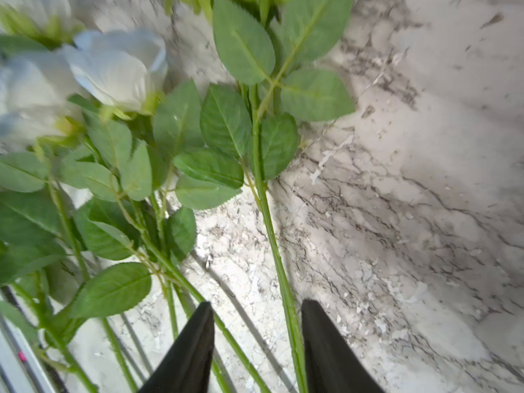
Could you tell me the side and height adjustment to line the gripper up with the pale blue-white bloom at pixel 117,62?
89 mm left, 88 mm up

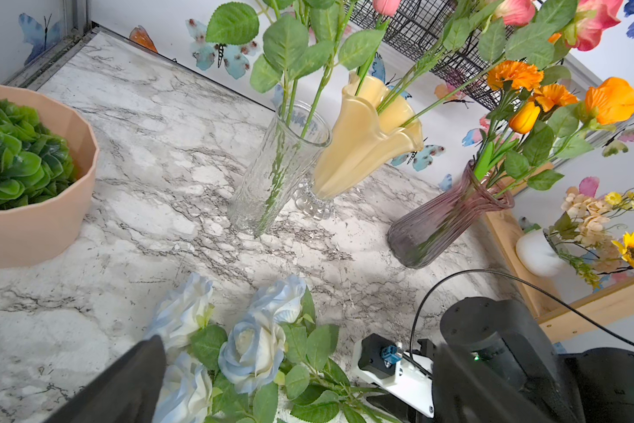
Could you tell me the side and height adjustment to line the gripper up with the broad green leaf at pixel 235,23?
56 mm left, 95 mm up

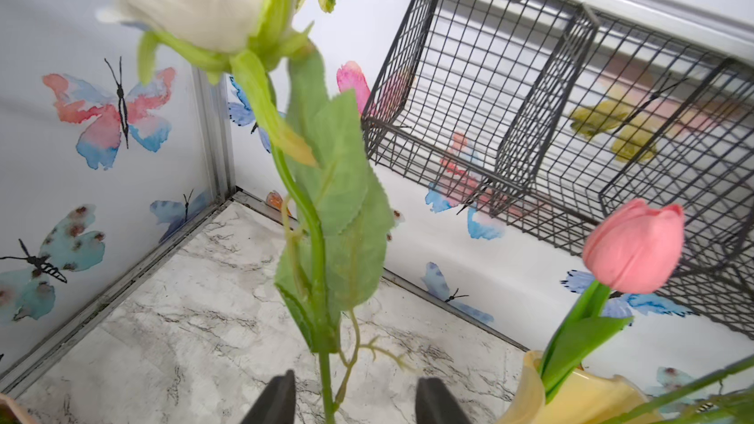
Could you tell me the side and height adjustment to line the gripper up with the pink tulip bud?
128 mm right, 14 mm up

